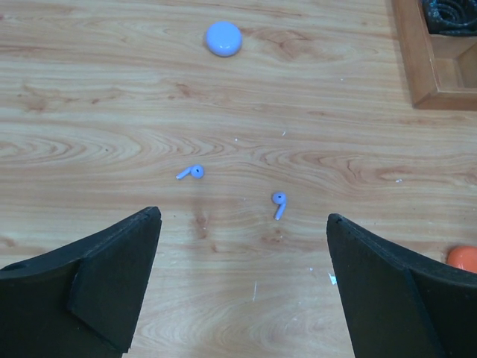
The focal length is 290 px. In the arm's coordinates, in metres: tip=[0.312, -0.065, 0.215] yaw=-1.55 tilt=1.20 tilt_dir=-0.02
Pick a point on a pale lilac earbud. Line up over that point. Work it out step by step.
Pale lilac earbud: pixel (279, 198)
Where the gripper would land: (227, 252)
Gap right in the picture ≈ 0.060 m
Gap up in the picture ≈ 0.065 m
Picture right, in the arm's axes = (cos(yaw), sin(yaw)) = (cos(-1.55), sin(-1.55)) = (0.021, -1.000)
Picture up, in the arm's axes = (-sin(yaw), cos(yaw)) = (1.000, 0.021)
Move = gap right · picture right + gap up · picture up = 0.060 · (0.021, -1.000) + 0.065 · (1.000, 0.021) = (0.066, -0.059) m
Goal = tip + move = (0.312, -0.065) + (0.066, -0.059) = (0.378, -0.124) m
Distance to move = √(0.066² + (-0.059)²) = 0.089 m
Lined up to begin with (within 0.02 m)? 0.089 ≥ 0.02, so no
